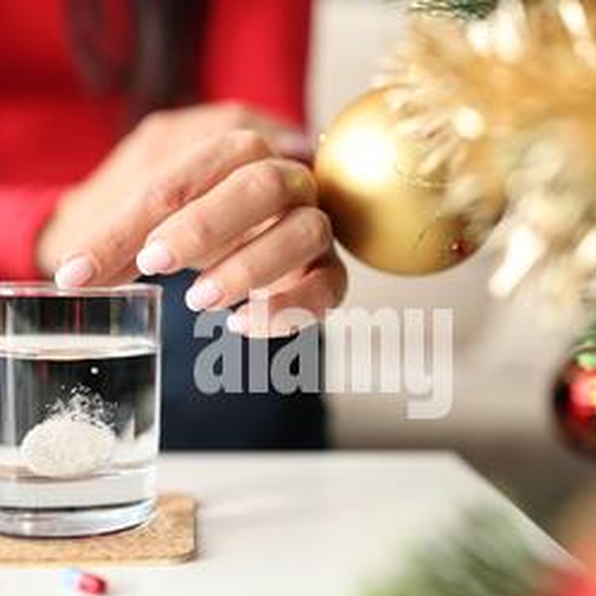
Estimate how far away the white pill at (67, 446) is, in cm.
50.4
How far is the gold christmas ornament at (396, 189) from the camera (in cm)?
38.4
